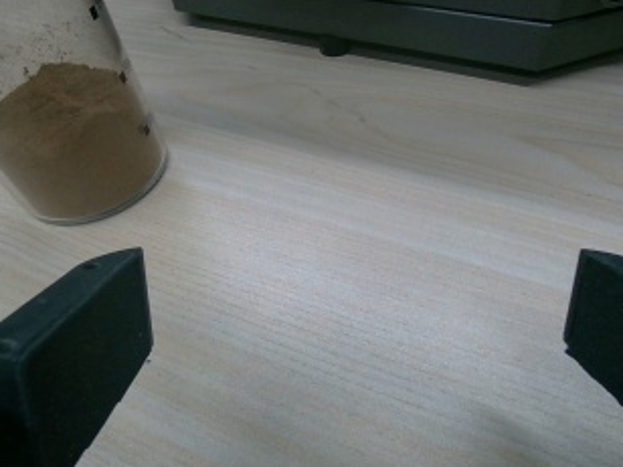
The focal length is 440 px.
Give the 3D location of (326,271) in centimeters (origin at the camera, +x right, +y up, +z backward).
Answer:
(0.6, -1.6, -18.5)

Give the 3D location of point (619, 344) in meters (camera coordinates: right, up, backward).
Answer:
(0.057, -0.020, -0.080)

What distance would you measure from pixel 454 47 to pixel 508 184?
0.374 ft

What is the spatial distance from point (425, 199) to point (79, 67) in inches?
6.28

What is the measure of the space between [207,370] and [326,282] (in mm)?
57

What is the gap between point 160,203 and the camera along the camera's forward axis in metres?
0.22

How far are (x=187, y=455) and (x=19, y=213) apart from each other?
6.41 inches

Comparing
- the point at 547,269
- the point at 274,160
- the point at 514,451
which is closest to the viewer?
the point at 514,451

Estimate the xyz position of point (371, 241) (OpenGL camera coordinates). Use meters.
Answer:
(0.026, -0.004, -0.193)

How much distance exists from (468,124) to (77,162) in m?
0.20

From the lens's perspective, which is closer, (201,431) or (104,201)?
(201,431)

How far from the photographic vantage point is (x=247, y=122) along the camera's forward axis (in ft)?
0.87

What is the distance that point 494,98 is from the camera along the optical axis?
0.26m

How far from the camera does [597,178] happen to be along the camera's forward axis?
0.681 ft

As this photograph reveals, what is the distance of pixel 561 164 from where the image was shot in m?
0.22

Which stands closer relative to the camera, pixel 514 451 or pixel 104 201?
pixel 514 451

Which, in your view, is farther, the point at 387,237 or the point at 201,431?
the point at 387,237

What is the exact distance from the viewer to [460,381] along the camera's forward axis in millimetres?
148

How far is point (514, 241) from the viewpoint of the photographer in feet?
0.61

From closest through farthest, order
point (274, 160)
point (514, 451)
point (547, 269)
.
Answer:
point (514, 451)
point (547, 269)
point (274, 160)

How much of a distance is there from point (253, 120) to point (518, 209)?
0.513 ft

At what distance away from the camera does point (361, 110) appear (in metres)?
0.26

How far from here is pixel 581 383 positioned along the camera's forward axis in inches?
5.69
